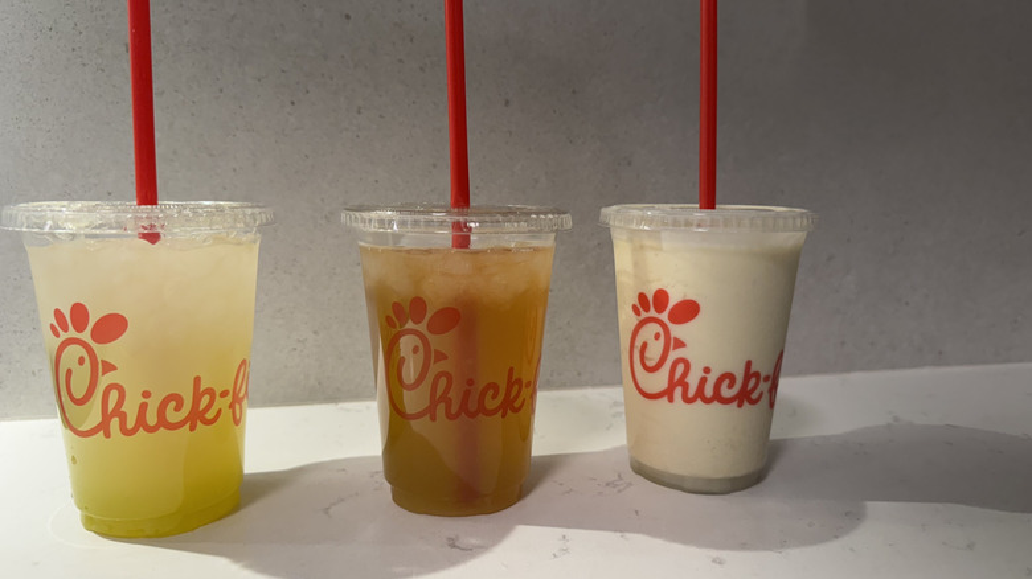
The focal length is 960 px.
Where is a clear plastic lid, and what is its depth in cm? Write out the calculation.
Pixel: (458, 217)
Opposite edges: (342, 217), (572, 220)
Size in pixels = sqrt((572 - 342)^2 + (220 - 217)^2) = 230 px
Physical size ≈ 9.8 cm
Depth = focal length * physical size / size in pixels = 960 * 9.8 / 230 = 40.9 cm
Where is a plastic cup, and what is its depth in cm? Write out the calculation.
Pixel: (457, 348)
Opposite edges: (457, 210), (457, 514)
Size in pixels = 514 - 210 = 304 px
Physical size ≈ 13.3 cm
Depth = focal length * physical size / size in pixels = 960 * 13.3 / 304 = 42.0 cm
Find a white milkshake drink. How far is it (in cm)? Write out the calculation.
Pixel: (703, 335)
Opposite edges: (695, 491), (708, 210)
Size in pixels = sqrt((708 - 695)^2 + (491 - 210)^2) = 281 px
Physical size ≈ 13.0 cm
Depth = focal length * physical size / size in pixels = 960 * 13.0 / 281 = 44.4 cm
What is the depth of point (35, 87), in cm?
50.8
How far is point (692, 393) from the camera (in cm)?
44.8
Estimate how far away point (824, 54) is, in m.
0.602
